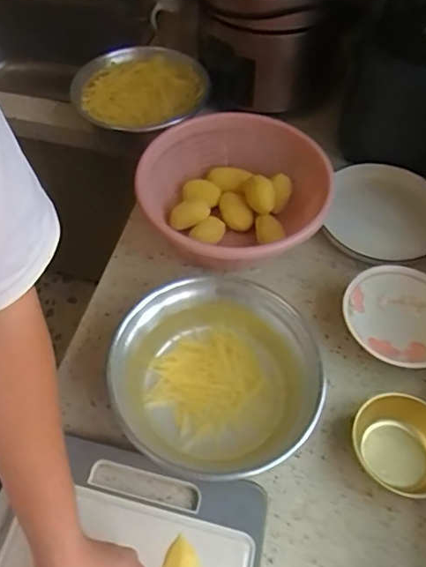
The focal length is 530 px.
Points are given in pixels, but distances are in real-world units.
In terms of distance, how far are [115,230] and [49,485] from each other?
2.195 ft

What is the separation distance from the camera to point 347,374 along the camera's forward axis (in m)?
0.74

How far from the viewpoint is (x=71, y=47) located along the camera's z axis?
4.057 ft

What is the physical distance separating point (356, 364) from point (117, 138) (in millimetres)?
576

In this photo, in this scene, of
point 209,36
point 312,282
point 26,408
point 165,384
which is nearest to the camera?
point 26,408

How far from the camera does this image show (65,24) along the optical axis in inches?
47.82

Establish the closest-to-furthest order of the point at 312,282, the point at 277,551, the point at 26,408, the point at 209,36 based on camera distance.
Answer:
1. the point at 26,408
2. the point at 277,551
3. the point at 312,282
4. the point at 209,36

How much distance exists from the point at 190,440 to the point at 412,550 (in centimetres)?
26.7

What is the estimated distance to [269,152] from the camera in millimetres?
861

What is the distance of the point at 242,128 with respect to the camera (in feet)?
2.82

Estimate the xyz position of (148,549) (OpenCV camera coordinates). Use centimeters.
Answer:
(-7.3, 29.5, 60.4)

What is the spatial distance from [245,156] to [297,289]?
0.810 feet

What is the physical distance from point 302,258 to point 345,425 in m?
0.26

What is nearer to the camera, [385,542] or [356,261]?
[385,542]

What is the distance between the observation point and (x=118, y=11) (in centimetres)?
117.9

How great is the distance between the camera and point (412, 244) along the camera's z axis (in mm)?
837

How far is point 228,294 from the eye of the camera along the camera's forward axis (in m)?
0.72

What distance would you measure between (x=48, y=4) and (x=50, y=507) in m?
1.17

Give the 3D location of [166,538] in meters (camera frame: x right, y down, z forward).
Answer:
(-0.054, 0.284, 0.609)

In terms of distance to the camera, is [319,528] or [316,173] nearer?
[319,528]

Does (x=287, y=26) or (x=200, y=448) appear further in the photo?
(x=287, y=26)

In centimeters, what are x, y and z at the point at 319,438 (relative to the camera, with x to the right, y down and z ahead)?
(13.0, 19.1, 68.2)

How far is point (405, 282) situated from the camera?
0.77 metres
